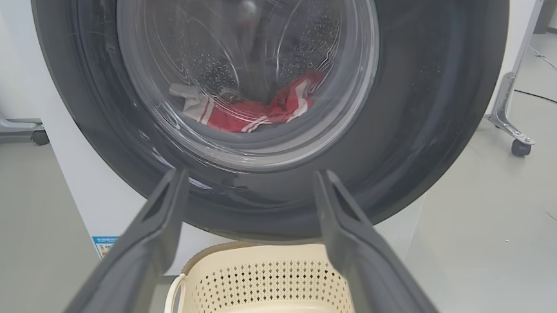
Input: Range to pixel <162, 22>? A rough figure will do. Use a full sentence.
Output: Pixel <162, 22> appears at a camera distance of 37 centimeters.
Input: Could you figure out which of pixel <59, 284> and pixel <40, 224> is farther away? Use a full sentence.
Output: Of the two, pixel <59, 284> and pixel <40, 224>, the farther is pixel <40, 224>.
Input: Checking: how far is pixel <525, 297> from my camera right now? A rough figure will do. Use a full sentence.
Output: From where the picture was taken, pixel <525, 297> is about 64 centimeters away.
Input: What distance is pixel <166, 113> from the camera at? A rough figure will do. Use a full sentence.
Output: Pixel <166, 113> lies at roughly 41 centimeters from the camera.
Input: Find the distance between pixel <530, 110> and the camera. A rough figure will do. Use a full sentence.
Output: Pixel <530, 110> has a depth from the camera of 144 centimeters.
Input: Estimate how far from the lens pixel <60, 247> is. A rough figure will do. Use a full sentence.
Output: The camera is separated from pixel <60, 247> by 62 centimeters.
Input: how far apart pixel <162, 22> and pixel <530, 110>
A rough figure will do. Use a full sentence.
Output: Measured point to point, pixel <162, 22> and pixel <530, 110> are 166 centimeters apart.
